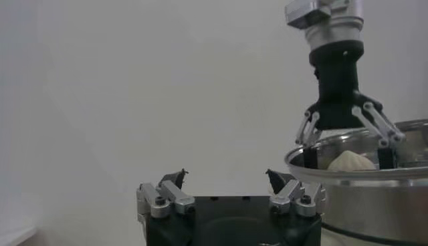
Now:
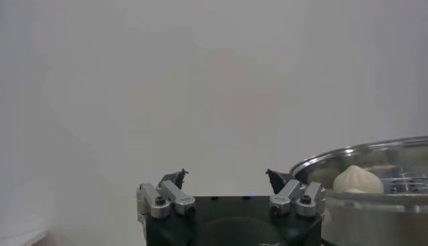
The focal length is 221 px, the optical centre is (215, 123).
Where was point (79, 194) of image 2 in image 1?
[72, 189]
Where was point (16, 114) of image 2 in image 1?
[3, 108]
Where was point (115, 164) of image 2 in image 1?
[108, 158]
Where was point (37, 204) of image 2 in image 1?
[28, 200]
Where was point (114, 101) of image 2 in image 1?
[106, 94]
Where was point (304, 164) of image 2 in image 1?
[299, 151]
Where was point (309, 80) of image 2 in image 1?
[302, 70]
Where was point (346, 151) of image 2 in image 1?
[340, 137]
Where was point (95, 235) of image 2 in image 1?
[89, 231]
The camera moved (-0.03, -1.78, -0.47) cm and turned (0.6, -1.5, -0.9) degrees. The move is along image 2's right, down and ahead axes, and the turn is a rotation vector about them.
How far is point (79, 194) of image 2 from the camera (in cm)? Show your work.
Same point in image 1: (72, 189)
Lens distortion: small
With the camera's turn undone = (72, 189) rotated by (-0.6, 1.5, 0.9) degrees = (79, 188)
Shift in y = 188 - 194 = -6 px, too small to triangulate
Estimated depth ~ 63.0 cm
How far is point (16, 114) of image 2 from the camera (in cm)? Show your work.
Same point in image 1: (3, 108)
Lens distortion: small
With the camera's turn undone = (3, 108) rotated by (-0.6, 1.5, 0.9) degrees = (14, 107)
Shift in y = 107 - 114 = -7 px, too small to triangulate
Estimated depth ~ 60.9 cm
